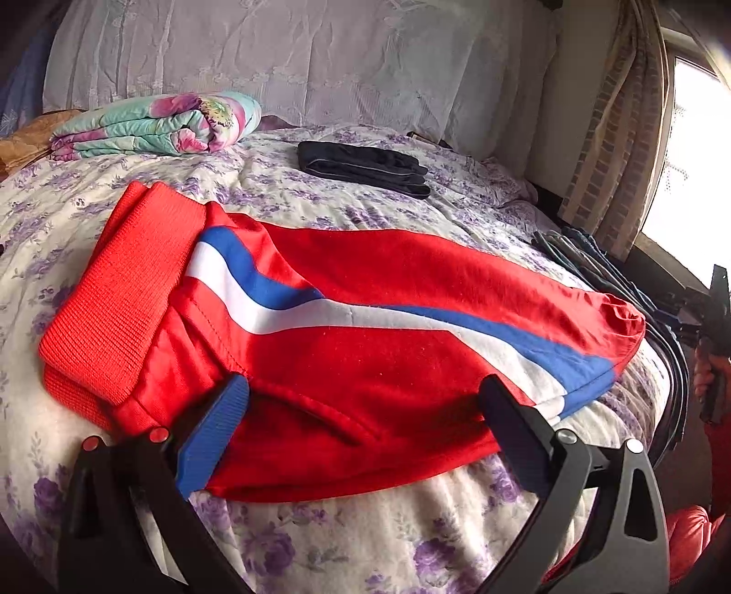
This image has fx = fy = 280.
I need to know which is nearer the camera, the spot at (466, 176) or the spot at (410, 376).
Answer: The spot at (410, 376).
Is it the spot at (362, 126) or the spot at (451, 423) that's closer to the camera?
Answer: The spot at (451, 423).
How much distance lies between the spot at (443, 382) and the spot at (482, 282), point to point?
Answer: 10.4 centimetres.
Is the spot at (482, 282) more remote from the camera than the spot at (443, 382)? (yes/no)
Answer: Yes.
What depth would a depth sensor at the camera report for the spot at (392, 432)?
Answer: 9.0 centimetres.
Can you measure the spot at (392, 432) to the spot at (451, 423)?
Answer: 2.5 centimetres.
